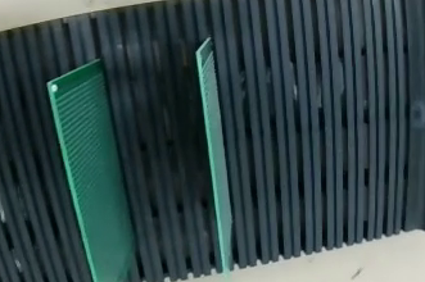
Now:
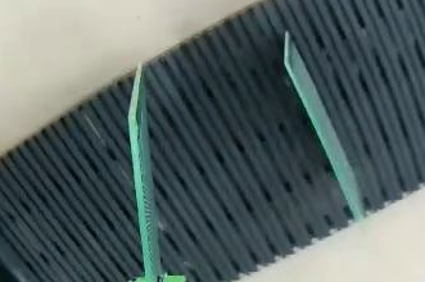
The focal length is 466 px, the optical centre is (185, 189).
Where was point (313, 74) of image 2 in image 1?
[222, 95]
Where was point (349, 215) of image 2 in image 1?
[214, 264]
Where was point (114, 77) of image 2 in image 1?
[7, 28]
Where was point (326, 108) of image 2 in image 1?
[224, 136]
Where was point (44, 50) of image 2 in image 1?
out of view
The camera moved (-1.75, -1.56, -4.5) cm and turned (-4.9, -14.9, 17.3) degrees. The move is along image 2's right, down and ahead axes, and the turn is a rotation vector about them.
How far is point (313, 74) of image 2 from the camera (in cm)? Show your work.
Match in image 1: (222, 95)
Lens distortion: too large to triangulate
Estimated depth ≈ 29.6 cm
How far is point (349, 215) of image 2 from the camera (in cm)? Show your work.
Match in image 1: (214, 264)
Lens distortion: too large to triangulate
Estimated depth ≈ 34.0 cm
